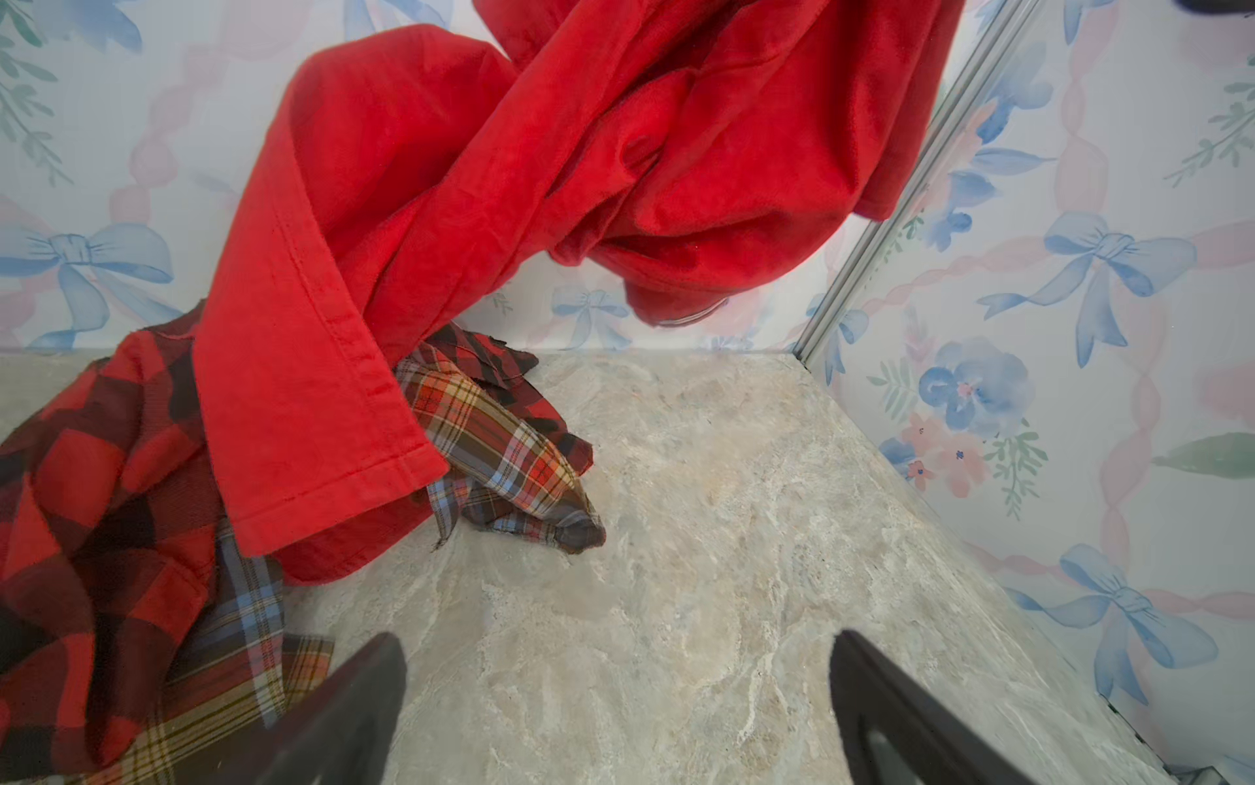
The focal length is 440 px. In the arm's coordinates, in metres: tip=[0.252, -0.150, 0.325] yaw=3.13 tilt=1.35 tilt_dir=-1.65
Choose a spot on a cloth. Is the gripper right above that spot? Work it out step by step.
Cloth: pixel (111, 505)
Where the gripper would land: below the picture
Offset right in the picture ≈ -0.248 m
Offset up in the picture ≈ 0.121 m
Picture right, in the arm's axes = (cos(yaw), sin(yaw)) = (cos(3.13), sin(3.13)) = (-1.000, 0.012)
Picture up, in the arm's axes = (-sin(yaw), cos(yaw)) = (-0.012, -1.000)
Move = offset right · picture right + offset up · picture up = -0.248 · (-1.000, 0.012) + 0.121 · (-0.012, -1.000) = (0.247, -0.124) m
Target = tip + move = (0.252, -0.150) + (0.247, -0.124) = (0.499, -0.274) m
Distance to move = √(0.247² + (-0.124)²) = 0.276 m
Lined up (within 0.02 m)? 0.276 ≥ 0.02, so no
